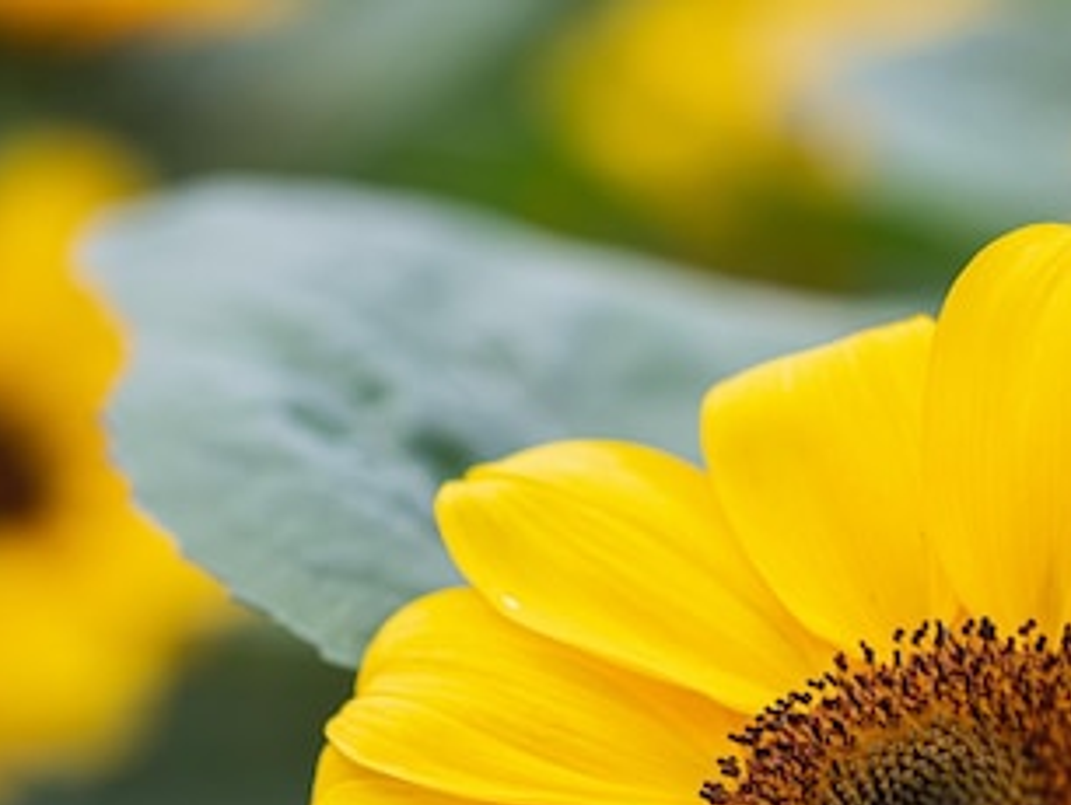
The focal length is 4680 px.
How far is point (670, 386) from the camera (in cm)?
53.3
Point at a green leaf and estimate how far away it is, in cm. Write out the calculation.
Position in the image: (390, 376)
Opposite edges: (110, 411), (901, 313)
Size in the image = sqrt((901 - 110)^2 + (411 - 313)^2) = 797 px
True size: about 8.9 cm
Depth = focal length * true size / size in the image = 4680 * 8.9 / 797 = 52.3 cm
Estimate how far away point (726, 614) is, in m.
0.437
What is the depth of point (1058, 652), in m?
0.428
